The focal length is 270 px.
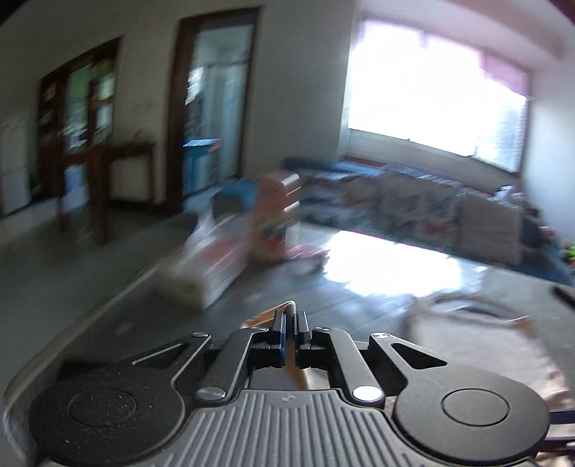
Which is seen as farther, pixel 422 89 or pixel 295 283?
pixel 422 89

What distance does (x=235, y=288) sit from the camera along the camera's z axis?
1.331 ft

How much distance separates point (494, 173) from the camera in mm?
2163

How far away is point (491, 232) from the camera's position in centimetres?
158.2

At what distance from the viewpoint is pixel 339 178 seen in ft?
5.86

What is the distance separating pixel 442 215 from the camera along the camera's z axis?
5.485 feet

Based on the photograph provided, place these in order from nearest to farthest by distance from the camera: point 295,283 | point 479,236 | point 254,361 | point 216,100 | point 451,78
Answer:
point 254,361 < point 295,283 < point 479,236 < point 451,78 < point 216,100

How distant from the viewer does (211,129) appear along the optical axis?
3813 mm

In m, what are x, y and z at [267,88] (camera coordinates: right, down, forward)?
(-0.184, -1.319, 1.853)

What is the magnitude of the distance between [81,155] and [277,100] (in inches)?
70.38

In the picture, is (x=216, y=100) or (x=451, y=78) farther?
(x=216, y=100)

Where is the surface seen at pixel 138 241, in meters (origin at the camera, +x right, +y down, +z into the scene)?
(-1.292, -0.098, 2.009)

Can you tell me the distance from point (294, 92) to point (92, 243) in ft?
6.98

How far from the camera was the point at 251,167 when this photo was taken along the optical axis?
213.9 centimetres

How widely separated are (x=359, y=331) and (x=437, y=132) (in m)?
2.79

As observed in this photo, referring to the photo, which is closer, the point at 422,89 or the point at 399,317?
the point at 399,317

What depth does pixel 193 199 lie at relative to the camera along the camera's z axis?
312.7cm

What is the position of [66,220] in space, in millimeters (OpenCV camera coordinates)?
(-2551, -369, 2235)

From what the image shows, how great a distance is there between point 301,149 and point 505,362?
78.52 inches

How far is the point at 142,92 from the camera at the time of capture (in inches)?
80.12

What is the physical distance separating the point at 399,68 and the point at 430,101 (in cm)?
47.0

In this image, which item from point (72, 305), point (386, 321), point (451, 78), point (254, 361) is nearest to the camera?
point (254, 361)

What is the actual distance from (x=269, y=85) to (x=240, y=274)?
6.439 ft
